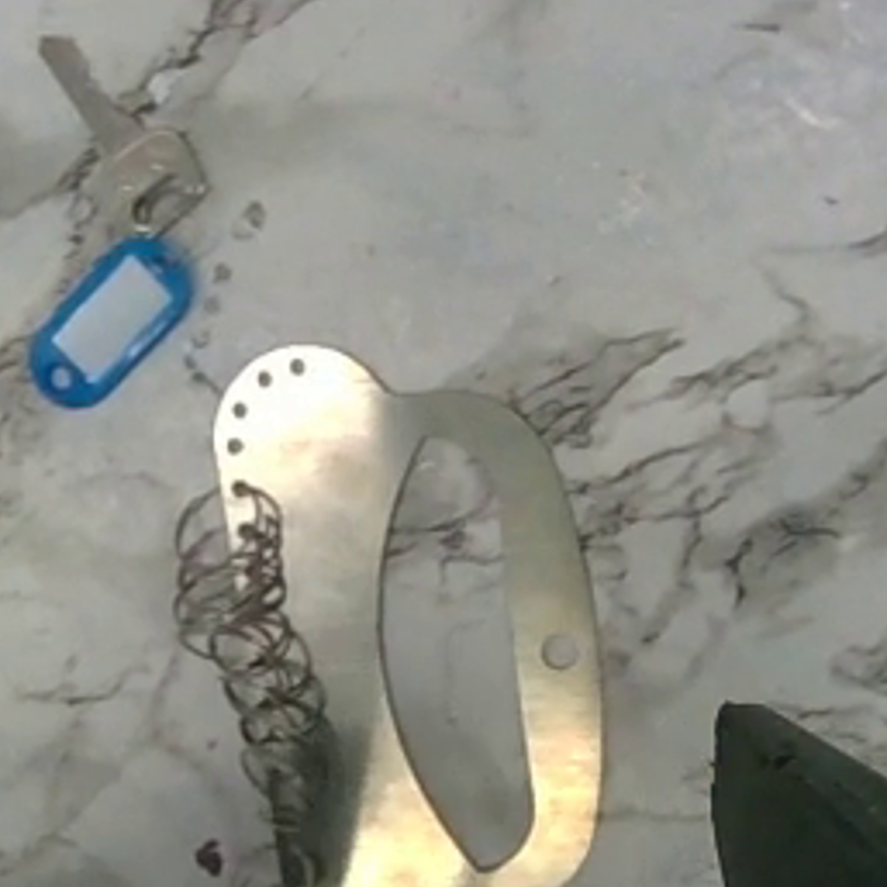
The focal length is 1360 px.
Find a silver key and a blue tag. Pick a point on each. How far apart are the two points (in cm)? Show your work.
Silver key: at (150, 181), depth ~ 31.3 cm
Blue tag: at (129, 301), depth ~ 31.7 cm
Gap in the image plane ~ 2.8 cm
Depth gap = 31.7 - 31.3 = 0.4 cm
Straight-line distance = sqrt(gap in the image plane**2 + depth gap**2) = sqrt(2.8**2 + 0.4**2) = 2.8 cm
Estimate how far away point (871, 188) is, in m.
0.276
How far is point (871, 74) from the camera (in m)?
0.272
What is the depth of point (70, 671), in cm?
34.3
